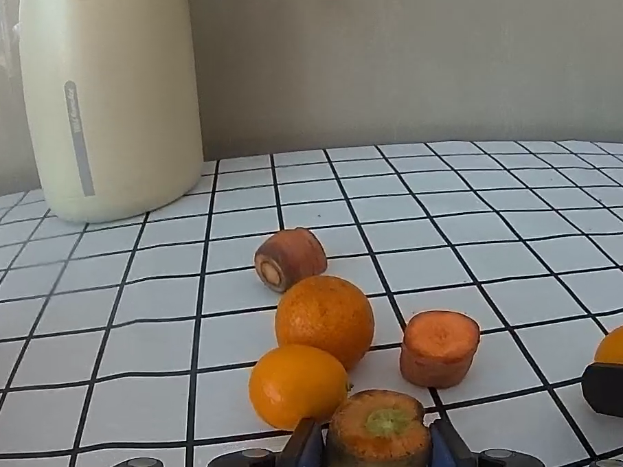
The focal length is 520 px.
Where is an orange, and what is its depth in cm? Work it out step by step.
Location: (324, 312)
Endpoints: (280, 300), (373, 334)
Size in pixels = sqrt((373 - 280)**2 + (334 - 300)**2) = 99 px
Physical size ~ 3.8 cm
Distance from the camera = focal length * physical size / size in pixels = 520 * 3.8 / 99 = 20.0 cm
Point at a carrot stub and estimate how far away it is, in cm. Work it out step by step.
Location: (438, 340)
Endpoints: (433, 387), (446, 311)
Size in pixels = sqrt((446 - 433)**2 + (387 - 311)**2) = 77 px
Physical size ~ 3.0 cm
Distance from the camera = focal length * physical size / size in pixels = 520 * 3.0 / 77 = 20.3 cm
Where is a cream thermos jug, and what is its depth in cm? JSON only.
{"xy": [106, 36], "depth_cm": 26.0}
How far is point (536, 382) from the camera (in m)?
0.204
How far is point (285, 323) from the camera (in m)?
0.193
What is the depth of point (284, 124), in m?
0.455
